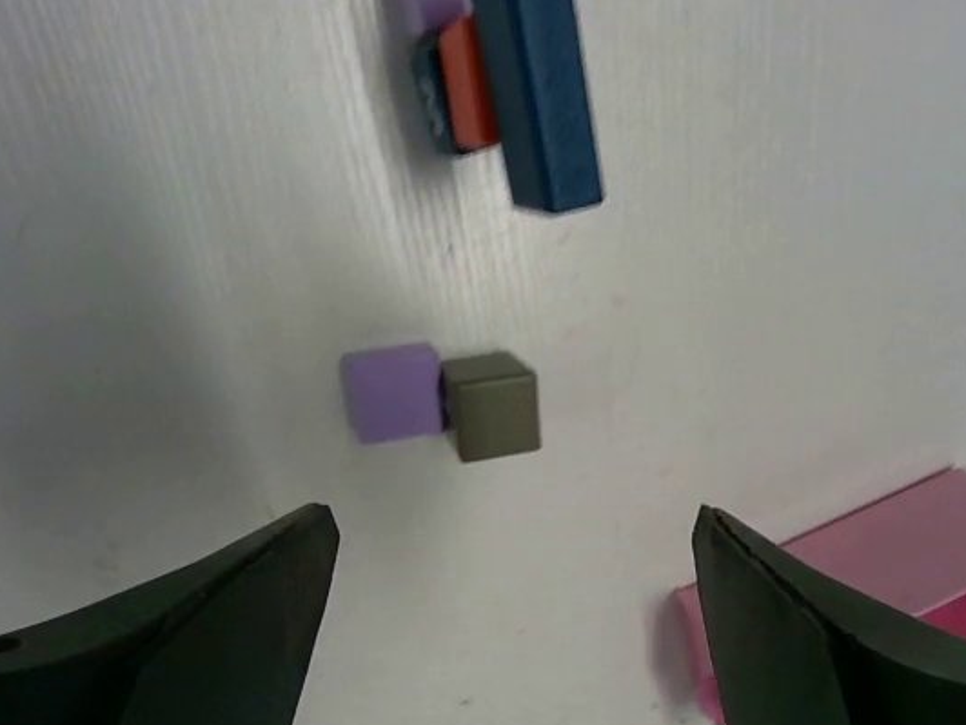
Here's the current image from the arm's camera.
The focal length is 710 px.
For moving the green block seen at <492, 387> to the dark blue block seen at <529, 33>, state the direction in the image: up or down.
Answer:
up
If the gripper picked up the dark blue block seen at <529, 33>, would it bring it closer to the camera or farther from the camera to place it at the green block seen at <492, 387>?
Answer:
farther
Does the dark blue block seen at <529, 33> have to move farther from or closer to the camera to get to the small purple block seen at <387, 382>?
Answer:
farther
